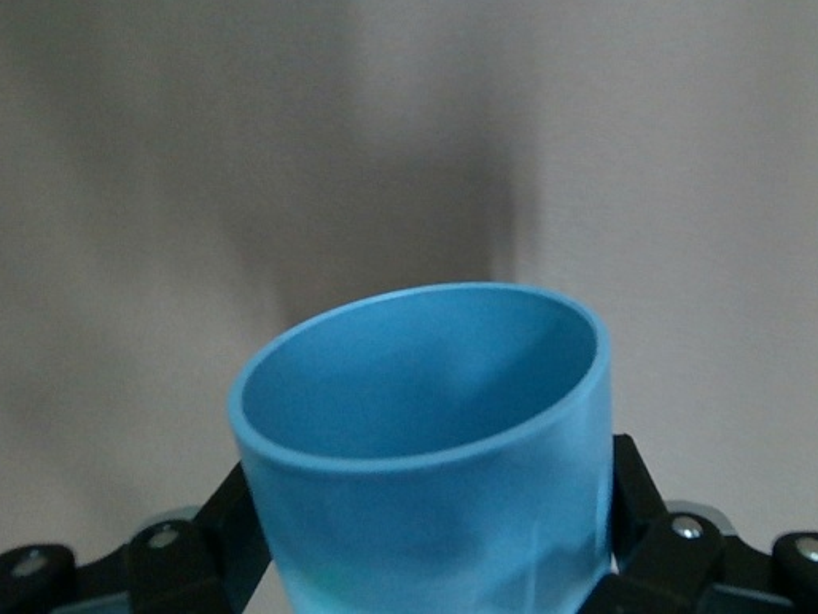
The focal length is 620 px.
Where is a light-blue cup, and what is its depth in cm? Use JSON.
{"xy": [422, 430], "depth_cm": 16.2}
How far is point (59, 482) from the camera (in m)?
0.200
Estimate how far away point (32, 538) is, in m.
0.198
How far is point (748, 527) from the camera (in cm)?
24.2
